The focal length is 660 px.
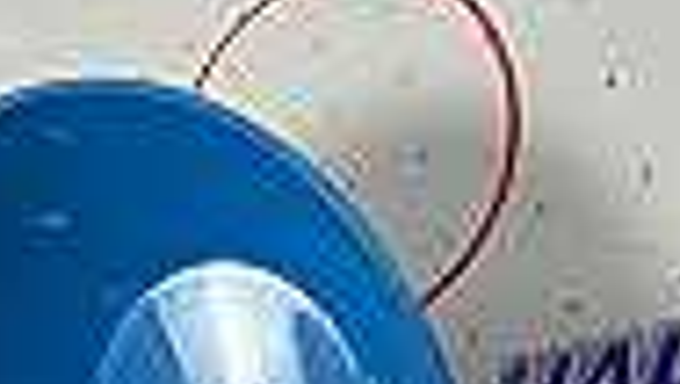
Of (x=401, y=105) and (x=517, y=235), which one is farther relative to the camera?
(x=401, y=105)

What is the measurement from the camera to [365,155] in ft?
0.596

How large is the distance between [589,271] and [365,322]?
0.217 feet

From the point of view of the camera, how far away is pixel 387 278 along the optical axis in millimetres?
96

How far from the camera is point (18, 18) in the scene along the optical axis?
297 millimetres

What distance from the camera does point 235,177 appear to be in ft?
0.432

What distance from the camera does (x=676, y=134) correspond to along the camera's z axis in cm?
14.5

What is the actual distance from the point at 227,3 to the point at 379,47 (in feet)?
0.219

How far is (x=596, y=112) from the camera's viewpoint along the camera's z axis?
6.07 inches

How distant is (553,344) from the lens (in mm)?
150

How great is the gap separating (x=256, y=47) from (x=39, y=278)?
9.7cm

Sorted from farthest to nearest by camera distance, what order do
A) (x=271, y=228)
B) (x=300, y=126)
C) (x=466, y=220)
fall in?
(x=300, y=126) > (x=466, y=220) > (x=271, y=228)

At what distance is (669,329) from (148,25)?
200 millimetres

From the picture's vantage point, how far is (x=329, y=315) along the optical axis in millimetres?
143

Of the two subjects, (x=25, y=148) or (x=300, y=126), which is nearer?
(x=25, y=148)

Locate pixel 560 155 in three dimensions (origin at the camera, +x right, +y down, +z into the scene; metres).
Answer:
(0.053, -0.009, 0.156)

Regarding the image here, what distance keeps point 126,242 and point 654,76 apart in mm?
133

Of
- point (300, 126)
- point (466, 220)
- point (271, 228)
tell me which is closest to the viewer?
point (271, 228)

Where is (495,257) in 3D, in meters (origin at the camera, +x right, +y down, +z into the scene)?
(0.038, 0.016, 0.159)

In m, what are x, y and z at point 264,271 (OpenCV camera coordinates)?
(-0.018, 0.019, 0.157)

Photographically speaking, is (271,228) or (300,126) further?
(300,126)

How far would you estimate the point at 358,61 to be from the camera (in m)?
0.190

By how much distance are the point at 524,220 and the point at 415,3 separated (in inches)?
2.73
